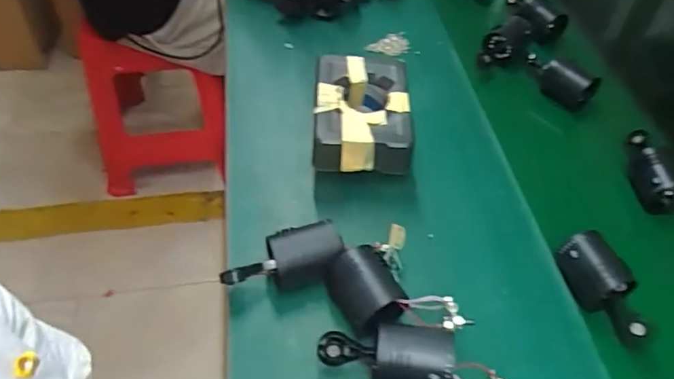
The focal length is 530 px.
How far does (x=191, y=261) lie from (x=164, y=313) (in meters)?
0.146

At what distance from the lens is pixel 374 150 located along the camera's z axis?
586mm

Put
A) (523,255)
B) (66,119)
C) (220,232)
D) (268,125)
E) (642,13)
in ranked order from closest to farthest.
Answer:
1. (523,255)
2. (268,125)
3. (642,13)
4. (220,232)
5. (66,119)

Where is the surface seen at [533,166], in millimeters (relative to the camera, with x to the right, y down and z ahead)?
(329, -38, 863)

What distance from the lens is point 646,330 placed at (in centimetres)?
50.0

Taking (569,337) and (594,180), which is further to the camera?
(594,180)

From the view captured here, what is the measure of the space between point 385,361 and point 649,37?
3.557ft

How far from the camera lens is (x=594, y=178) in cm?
82.0

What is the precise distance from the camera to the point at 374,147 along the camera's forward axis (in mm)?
583

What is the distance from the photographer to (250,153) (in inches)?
42.40

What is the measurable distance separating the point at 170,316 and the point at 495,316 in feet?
3.287

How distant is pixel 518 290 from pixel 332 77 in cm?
32.5

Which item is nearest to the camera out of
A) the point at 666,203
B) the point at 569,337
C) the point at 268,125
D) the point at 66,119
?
the point at 569,337

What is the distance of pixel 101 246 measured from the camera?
1.490 metres

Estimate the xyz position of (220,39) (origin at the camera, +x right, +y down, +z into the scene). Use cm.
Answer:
(-25.7, -33.6, 120.1)

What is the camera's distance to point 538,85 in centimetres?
78.7

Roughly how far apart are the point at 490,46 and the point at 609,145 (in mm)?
238

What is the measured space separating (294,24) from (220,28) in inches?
15.05

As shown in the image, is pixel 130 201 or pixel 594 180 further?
pixel 130 201

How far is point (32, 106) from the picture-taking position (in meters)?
1.782

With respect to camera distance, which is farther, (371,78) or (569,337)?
(371,78)

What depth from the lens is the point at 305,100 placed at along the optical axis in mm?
918

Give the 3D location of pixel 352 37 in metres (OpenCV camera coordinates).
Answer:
(0.026, -0.238, 0.827)
